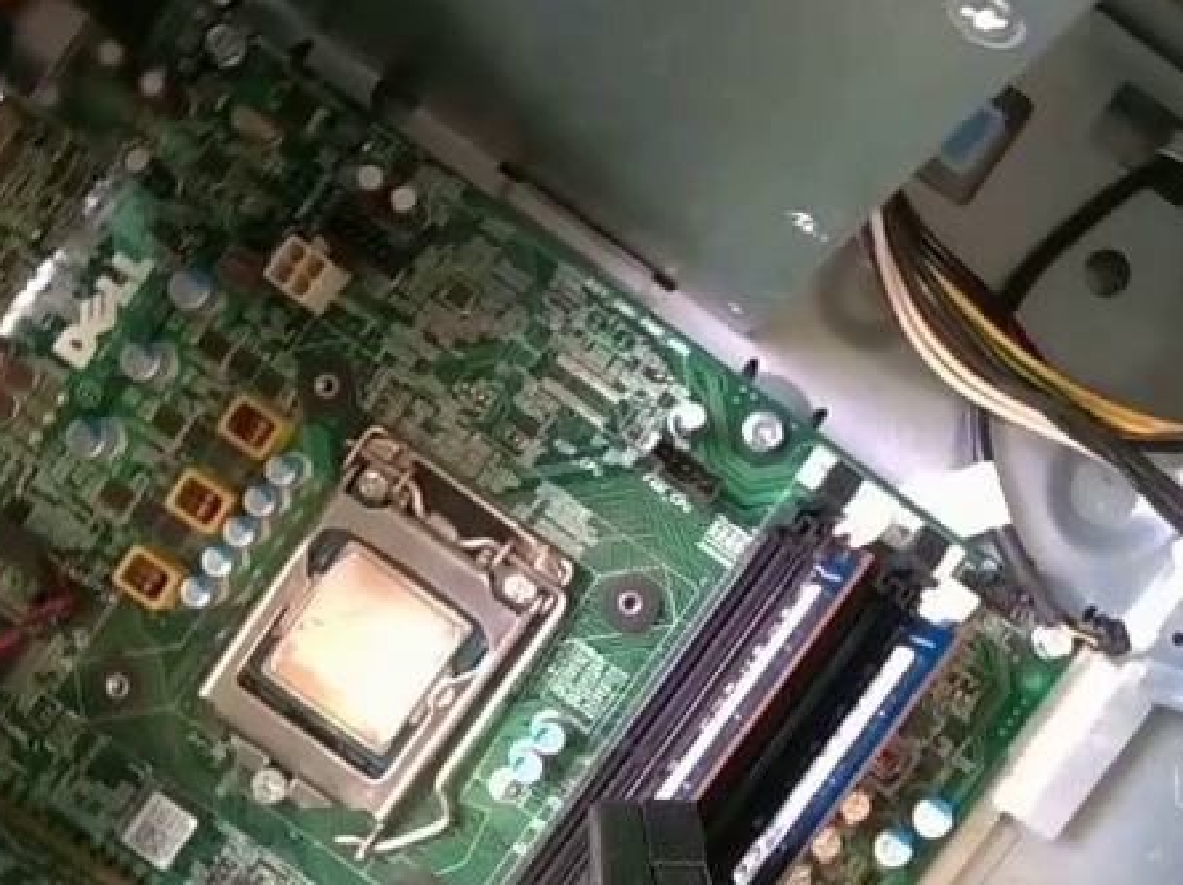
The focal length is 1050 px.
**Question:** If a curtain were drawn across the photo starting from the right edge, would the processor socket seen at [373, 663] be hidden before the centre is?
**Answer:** no

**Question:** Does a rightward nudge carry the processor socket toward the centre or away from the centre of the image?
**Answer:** toward the centre

